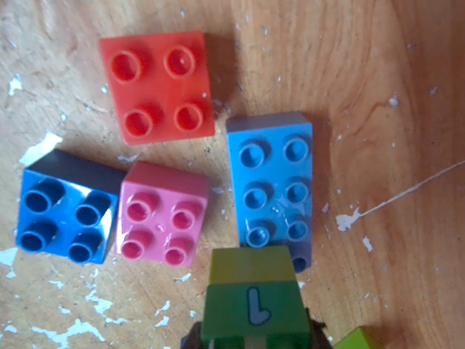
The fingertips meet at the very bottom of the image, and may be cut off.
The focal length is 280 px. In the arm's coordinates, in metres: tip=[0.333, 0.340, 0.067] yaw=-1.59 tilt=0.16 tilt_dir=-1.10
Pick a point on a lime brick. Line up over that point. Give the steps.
Lime brick: at (240, 266)
Spot straight below the gripper: (258, 338)
Error right in the image: about -0.005 m
Error up in the image: about 0.017 m
Image right, in the arm's axes = (cos(yaw), sin(yaw)) = (cos(-1.59), sin(-1.59)) = (-0.019, -1.000)
Image up, in the arm's axes = (-sin(yaw), cos(yaw)) = (1.000, -0.019)
Move = error right * image right + error up * image up = -0.005 * (-0.019, -1.000) + 0.017 * (1.000, -0.019) = (0.017, 0.005) m
Target = tip + move = (0.333, 0.340) + (0.017, 0.005) = (0.350, 0.345) m
Distance to move = sqrt(0.017^2 + 0.005^2) = 0.018 m
Lined up to begin with (within 0.02 m)? 0.018 < 0.02, so yes
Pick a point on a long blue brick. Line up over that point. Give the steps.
Long blue brick: at (270, 141)
Spot straight below the gripper: (258, 338)
Error right in the image: about 0.008 m
Error up in the image: about 0.056 m
Image right, in the arm's axes = (cos(yaw), sin(yaw)) = (cos(-1.59), sin(-1.59)) = (-0.019, -1.000)
Image up, in the arm's axes = (-sin(yaw), cos(yaw)) = (1.000, -0.019)
Move = error right * image right + error up * image up = 0.008 * (-0.019, -1.000) + 0.056 * (1.000, -0.019) = (0.056, -0.009) m
Target = tip + move = (0.333, 0.340) + (0.056, -0.009) = (0.389, 0.331) m
Distance to move = sqrt(0.056^2 + (-0.009)^2) = 0.057 m
Lined up to begin with (within 0.02 m)? 0.057 >= 0.02, so no
